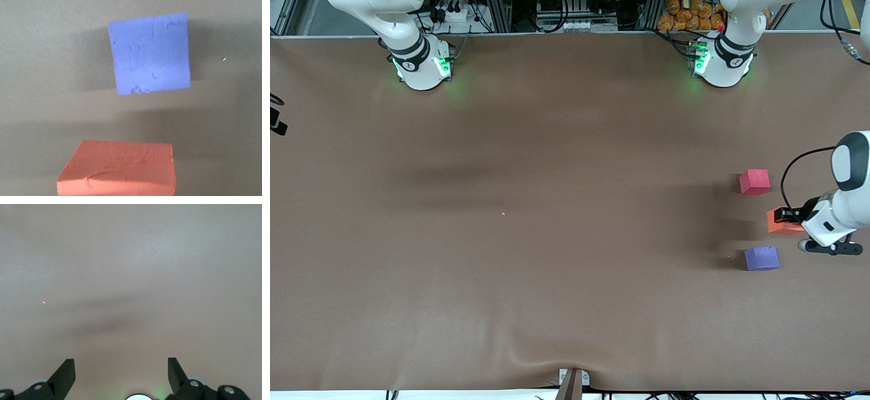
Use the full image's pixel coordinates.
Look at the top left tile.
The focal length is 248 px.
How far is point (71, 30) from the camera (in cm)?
24.3
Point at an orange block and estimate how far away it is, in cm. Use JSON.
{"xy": [117, 176], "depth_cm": 13.1}
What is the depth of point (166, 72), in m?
0.201
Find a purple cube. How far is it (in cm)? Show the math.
Pixel: (150, 52)
Opposite edges: (112, 59), (188, 50)
Apparent size = √((188 − 112)² + (59 − 50)²) = 77 px
True size ≈ 6.0 cm
Depth = focal length × true size ÷ apparent size = 248 × 6.0 ÷ 77 = 19.3 cm
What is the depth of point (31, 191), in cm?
30.1
